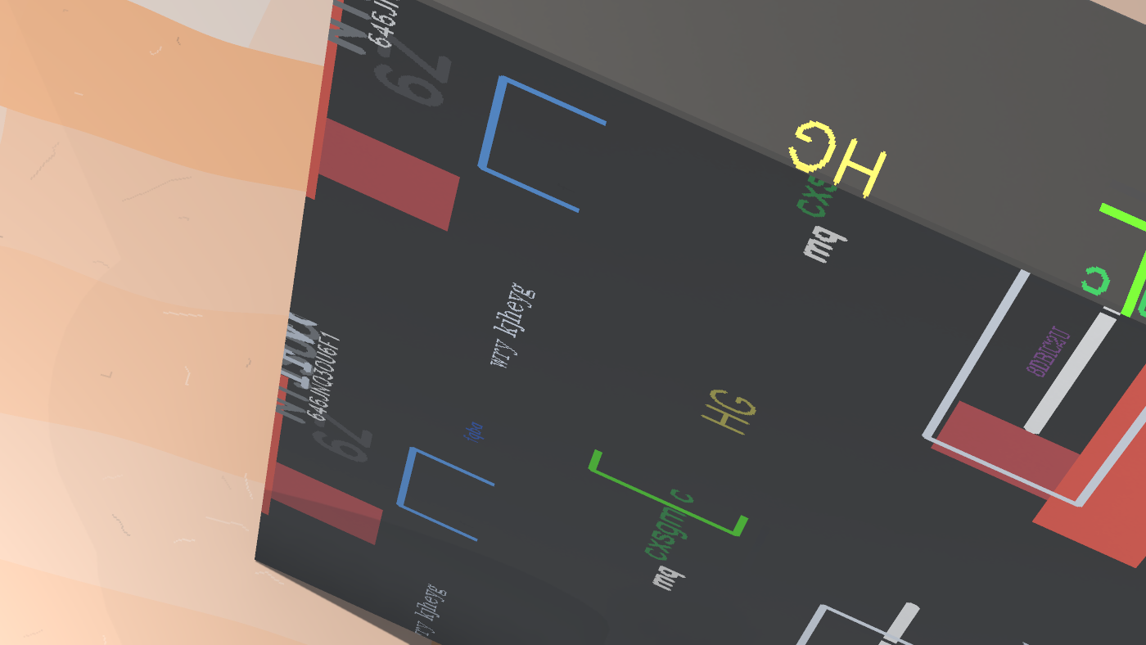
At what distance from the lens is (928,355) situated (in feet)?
1.940

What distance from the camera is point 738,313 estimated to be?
0.607m

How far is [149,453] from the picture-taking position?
0.825 meters

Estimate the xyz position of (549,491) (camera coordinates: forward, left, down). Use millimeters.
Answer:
(709, 5, 35)

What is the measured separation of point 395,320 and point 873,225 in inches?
5.39

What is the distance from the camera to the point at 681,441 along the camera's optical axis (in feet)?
2.173

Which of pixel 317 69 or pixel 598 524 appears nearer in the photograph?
pixel 598 524

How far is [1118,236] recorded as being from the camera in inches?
21.94

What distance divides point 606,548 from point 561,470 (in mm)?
32

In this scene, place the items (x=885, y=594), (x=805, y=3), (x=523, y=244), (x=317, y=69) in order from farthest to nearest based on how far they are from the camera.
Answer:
(x=317, y=69) → (x=885, y=594) → (x=523, y=244) → (x=805, y=3)

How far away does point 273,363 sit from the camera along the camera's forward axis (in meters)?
0.838

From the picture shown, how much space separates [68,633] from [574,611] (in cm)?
12.6

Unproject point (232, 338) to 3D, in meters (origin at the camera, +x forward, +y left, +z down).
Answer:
(0.840, 0.083, 0.004)

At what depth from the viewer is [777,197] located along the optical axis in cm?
56.6

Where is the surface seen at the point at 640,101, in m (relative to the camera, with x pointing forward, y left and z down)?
(0.557, -0.011, -0.036)

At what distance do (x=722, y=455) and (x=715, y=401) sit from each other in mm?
22

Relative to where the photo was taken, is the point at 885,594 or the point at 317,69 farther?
the point at 317,69

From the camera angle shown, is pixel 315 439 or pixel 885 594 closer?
pixel 885 594

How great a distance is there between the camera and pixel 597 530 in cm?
71.7

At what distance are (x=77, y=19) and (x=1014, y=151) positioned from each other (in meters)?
0.369

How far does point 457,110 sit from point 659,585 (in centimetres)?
17.4

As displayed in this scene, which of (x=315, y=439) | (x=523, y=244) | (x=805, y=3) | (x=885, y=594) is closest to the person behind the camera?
(x=805, y=3)

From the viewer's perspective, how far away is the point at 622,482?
690mm
